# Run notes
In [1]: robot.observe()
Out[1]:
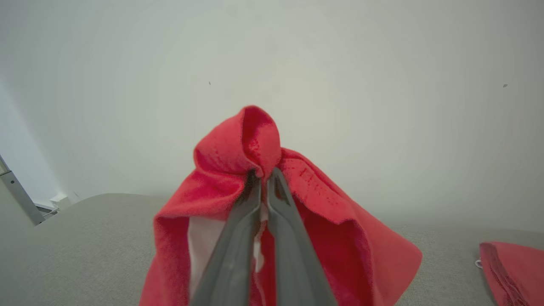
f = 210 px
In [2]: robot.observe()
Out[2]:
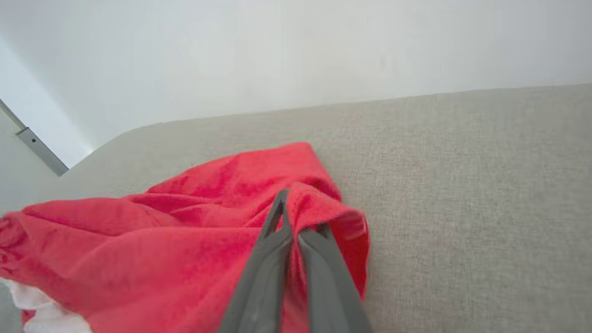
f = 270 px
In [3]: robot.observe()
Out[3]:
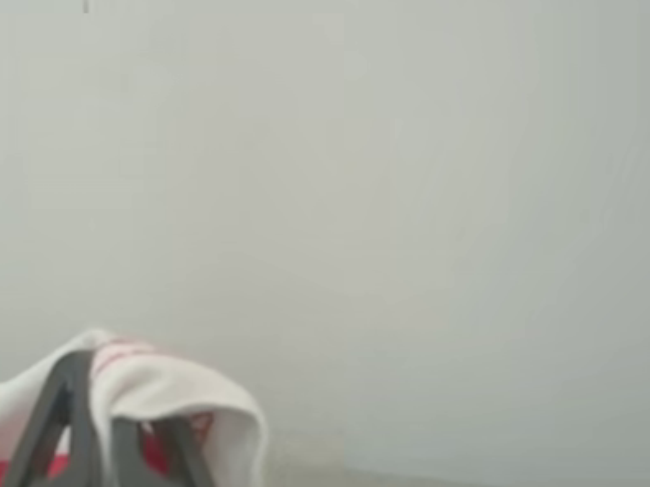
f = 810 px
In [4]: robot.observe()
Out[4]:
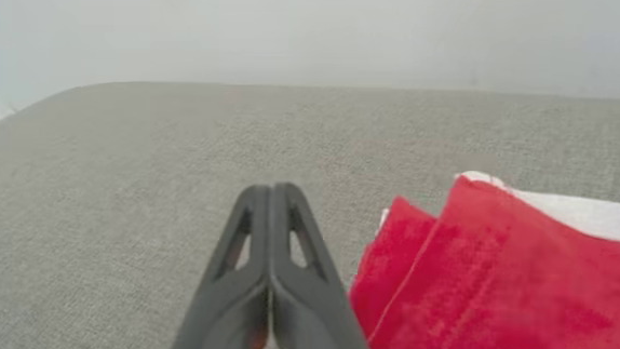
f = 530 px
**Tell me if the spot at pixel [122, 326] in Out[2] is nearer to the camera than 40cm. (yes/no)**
yes

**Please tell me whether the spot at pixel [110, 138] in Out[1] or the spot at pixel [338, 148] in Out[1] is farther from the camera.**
the spot at pixel [110, 138] in Out[1]

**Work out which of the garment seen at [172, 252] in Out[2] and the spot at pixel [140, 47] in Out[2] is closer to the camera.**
the garment seen at [172, 252] in Out[2]

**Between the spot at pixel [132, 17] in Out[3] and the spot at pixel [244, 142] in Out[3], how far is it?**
11.3cm

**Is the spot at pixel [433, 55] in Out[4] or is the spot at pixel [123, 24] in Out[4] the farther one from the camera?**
the spot at pixel [123, 24] in Out[4]

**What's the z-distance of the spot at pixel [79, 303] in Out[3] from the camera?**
62.7cm

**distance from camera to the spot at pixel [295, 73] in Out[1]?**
44.2cm

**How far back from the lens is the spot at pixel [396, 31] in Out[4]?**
53.5cm

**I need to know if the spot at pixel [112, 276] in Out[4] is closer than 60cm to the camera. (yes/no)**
yes

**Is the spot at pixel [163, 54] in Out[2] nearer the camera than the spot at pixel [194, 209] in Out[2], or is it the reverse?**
the spot at pixel [194, 209] in Out[2]

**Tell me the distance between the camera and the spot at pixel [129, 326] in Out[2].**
15.2cm

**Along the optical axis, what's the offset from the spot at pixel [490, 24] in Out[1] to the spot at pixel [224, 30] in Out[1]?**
14.1cm

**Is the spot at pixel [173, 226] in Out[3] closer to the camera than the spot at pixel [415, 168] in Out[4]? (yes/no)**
no

